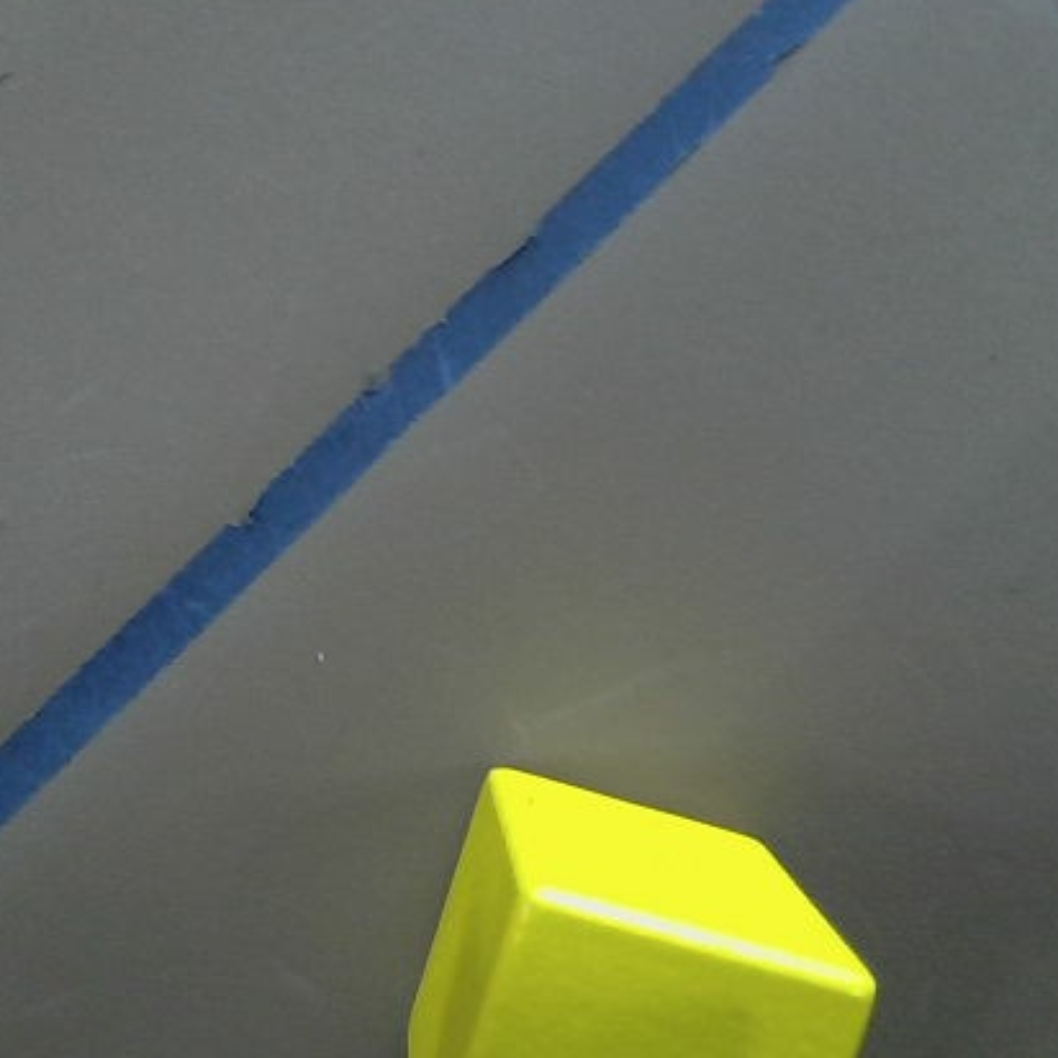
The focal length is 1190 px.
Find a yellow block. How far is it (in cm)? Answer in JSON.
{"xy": [615, 928], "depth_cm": 15.6}
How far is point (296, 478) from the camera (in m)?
0.199
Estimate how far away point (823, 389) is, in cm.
20.3
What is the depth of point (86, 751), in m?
0.199
